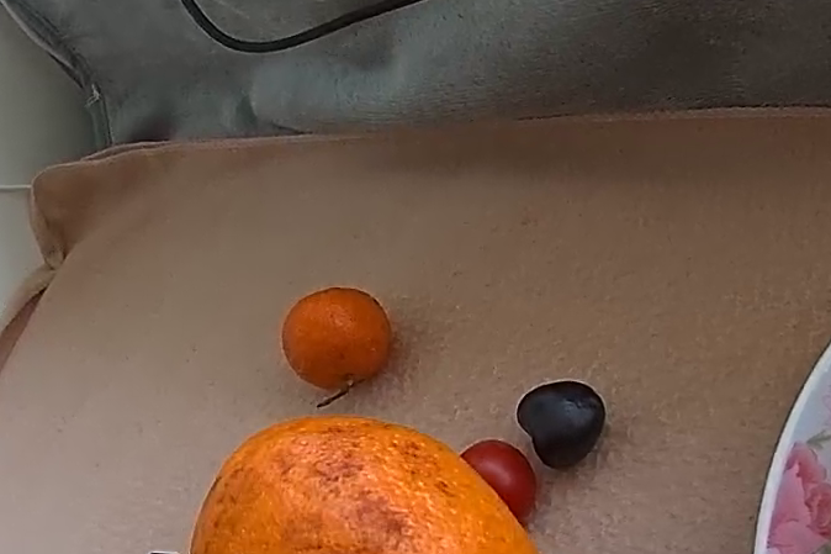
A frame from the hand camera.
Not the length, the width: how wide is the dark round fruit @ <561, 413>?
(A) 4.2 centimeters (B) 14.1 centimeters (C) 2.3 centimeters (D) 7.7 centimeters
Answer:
C
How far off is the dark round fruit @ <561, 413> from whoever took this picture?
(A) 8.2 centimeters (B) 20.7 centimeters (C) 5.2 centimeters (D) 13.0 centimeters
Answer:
B
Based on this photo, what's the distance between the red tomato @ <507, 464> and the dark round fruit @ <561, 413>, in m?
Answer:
0.021 meters
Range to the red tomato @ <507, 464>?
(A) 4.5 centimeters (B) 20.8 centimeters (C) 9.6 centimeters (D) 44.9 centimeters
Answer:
B
